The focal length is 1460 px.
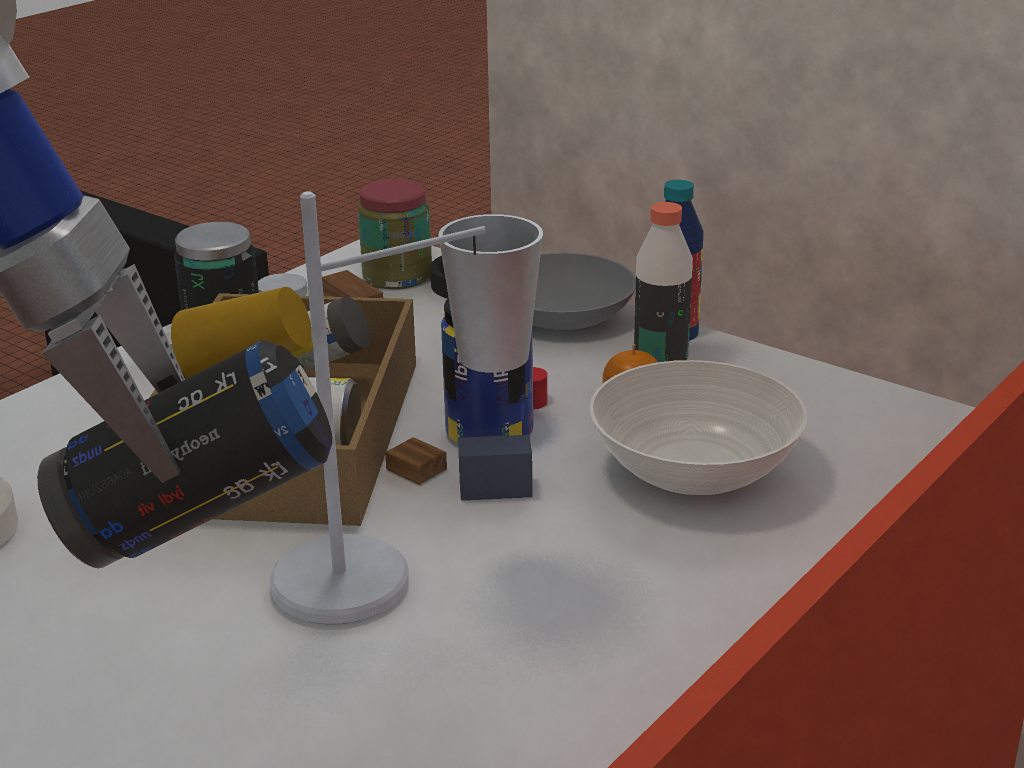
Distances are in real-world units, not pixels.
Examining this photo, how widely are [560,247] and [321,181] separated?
241.0 cm

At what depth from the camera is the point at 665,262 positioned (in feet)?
4.63

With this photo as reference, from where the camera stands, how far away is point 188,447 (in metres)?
0.71

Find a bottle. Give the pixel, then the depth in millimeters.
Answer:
[663,287], 1422 millimeters

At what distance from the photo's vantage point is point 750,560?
119.1 centimetres

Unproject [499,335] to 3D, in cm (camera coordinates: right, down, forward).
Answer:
(-0.9, -3.6, 108.6)

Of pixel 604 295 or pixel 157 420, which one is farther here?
pixel 604 295

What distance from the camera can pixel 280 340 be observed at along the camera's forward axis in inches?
51.51

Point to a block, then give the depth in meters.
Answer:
[495, 467], 1.263 meters

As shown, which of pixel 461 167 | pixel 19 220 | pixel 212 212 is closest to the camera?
pixel 19 220

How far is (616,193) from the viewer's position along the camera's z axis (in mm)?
1885

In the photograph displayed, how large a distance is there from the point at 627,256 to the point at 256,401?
125.2 cm

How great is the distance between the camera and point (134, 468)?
711 millimetres

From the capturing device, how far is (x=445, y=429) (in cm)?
137.5

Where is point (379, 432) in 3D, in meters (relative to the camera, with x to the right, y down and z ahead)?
(-0.119, 0.044, 1.315)

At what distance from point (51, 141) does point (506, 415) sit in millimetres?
3697

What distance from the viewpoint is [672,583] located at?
1.16 m

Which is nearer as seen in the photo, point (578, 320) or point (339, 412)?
point (339, 412)

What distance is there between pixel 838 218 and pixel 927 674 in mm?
667
